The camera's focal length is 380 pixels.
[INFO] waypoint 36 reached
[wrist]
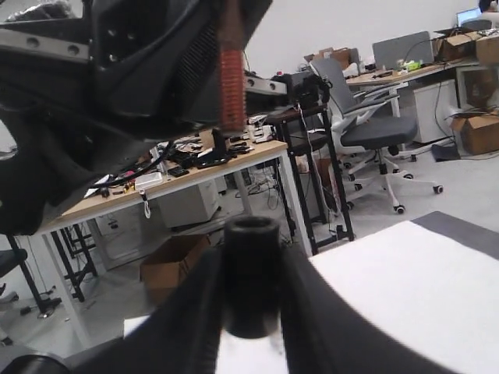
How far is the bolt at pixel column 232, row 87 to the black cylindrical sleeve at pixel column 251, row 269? approx 0.064 m
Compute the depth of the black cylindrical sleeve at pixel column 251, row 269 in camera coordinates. Its depth is about 0.109 m.
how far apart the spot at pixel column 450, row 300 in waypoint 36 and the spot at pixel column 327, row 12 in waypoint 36 About 4.562 m.
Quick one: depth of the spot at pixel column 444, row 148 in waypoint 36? 3.349 m.
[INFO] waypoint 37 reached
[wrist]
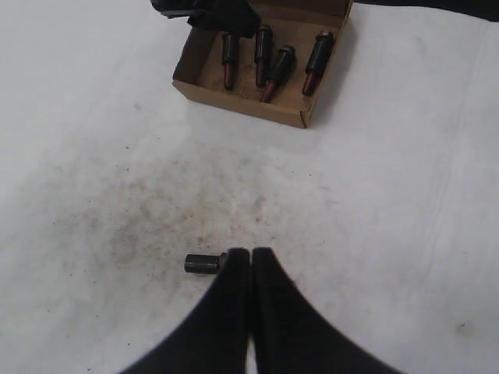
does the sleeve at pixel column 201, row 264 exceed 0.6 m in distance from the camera no
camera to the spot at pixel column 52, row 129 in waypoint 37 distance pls 0.491 m.
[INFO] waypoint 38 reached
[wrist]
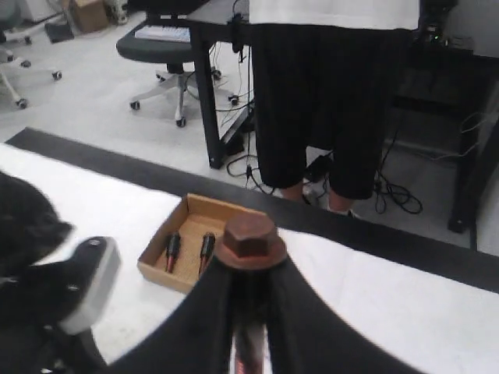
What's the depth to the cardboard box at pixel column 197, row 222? It's about 0.675 m away.
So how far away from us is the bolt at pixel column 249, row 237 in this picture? The bolt at pixel column 249, row 237 sits about 0.098 m away.
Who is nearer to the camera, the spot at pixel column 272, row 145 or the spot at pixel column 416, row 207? The spot at pixel column 272, row 145.
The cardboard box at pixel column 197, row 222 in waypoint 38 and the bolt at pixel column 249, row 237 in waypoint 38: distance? Best guess: 0.589 m.
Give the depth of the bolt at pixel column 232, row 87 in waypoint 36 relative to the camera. 0.136 m, roughly.
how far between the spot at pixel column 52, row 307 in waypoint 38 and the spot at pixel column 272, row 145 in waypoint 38 Close to 0.923 m.
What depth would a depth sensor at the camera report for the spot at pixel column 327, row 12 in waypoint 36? Maybe 4.579 m.
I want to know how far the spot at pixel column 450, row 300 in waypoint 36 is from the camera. That's 0.551 m.
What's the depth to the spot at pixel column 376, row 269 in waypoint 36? 0.670 m from the camera.
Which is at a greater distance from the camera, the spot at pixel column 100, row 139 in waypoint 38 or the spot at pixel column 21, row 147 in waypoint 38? That would be the spot at pixel column 100, row 139 in waypoint 38.
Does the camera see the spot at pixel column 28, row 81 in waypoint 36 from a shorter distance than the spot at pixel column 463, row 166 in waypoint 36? yes
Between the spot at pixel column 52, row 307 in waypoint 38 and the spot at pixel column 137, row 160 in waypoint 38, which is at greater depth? Probably the spot at pixel column 137, row 160 in waypoint 38.
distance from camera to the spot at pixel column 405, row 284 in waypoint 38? That's 0.566 m.
